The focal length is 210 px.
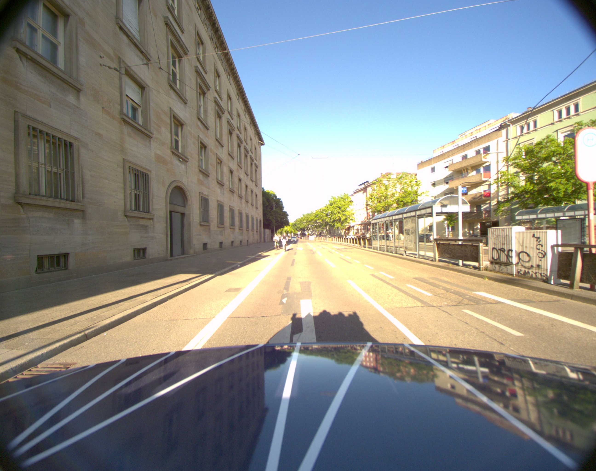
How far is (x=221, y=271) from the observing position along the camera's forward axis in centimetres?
968

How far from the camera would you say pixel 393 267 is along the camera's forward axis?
974 centimetres

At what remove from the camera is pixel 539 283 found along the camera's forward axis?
5.43m

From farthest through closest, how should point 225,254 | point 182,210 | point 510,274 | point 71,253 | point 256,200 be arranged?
point 256,200, point 225,254, point 182,210, point 71,253, point 510,274

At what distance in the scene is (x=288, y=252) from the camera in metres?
19.5

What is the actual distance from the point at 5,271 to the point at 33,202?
1884 millimetres

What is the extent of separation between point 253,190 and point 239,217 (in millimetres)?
9556

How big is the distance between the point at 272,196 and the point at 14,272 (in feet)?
183

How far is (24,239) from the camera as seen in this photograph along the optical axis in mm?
5655

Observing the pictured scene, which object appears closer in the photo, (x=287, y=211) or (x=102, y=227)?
(x=102, y=227)

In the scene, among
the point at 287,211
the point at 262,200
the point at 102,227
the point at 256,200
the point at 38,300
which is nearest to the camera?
the point at 38,300

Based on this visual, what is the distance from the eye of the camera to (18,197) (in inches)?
218

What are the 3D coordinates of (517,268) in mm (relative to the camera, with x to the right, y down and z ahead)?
(6164, 865, 5921)

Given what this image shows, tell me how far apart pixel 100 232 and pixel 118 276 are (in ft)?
5.83

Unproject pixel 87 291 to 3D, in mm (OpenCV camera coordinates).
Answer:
(-6056, 1546, 5996)

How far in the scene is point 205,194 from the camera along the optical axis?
16445 millimetres

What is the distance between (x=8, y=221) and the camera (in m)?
5.35

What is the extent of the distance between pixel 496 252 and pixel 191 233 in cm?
1549

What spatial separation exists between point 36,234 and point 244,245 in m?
21.8

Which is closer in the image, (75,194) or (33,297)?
(33,297)

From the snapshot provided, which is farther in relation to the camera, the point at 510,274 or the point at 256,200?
the point at 256,200

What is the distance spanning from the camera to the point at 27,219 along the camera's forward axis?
5.75m

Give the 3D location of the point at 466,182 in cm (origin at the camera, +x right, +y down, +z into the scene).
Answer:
(2563, -848, 3198)
